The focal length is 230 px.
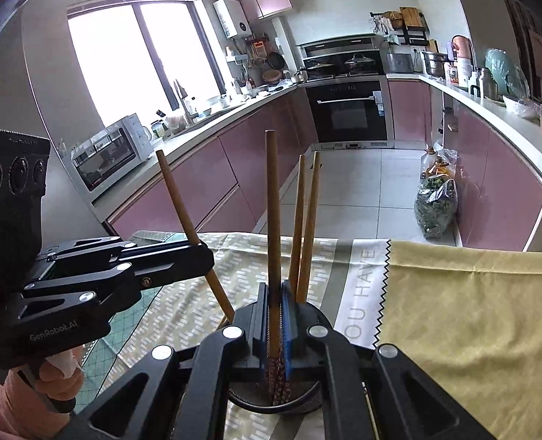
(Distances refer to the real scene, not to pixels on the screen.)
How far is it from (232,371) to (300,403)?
73mm

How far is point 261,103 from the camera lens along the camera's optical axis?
152.1 cm

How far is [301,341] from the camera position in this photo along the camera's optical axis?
76 millimetres

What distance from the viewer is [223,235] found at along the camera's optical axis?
407 millimetres

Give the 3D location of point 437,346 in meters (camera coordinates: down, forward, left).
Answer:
(0.128, 0.159, -0.174)

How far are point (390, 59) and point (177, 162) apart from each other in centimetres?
217.2

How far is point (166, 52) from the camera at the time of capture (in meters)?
1.455

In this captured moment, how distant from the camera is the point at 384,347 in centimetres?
6.5

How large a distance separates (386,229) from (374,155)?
1.087 m

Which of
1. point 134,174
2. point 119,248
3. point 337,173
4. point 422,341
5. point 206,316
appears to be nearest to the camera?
point 119,248

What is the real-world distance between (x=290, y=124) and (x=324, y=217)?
1.044m

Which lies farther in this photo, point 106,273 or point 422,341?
point 422,341

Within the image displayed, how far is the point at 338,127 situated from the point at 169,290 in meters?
2.309

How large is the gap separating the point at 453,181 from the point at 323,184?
1.105 m

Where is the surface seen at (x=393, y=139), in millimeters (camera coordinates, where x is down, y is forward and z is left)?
(-851, 1983, -1251)

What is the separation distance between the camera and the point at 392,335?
192mm

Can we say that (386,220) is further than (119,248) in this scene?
Yes

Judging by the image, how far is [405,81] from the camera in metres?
1.527

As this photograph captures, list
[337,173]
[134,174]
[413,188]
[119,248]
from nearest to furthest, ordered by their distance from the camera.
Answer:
[119,248]
[134,174]
[413,188]
[337,173]

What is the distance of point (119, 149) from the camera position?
0.824 metres

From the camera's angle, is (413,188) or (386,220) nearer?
(386,220)

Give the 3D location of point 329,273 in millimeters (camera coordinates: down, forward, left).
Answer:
(70, 284, -77)

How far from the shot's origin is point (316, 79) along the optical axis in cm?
194.1
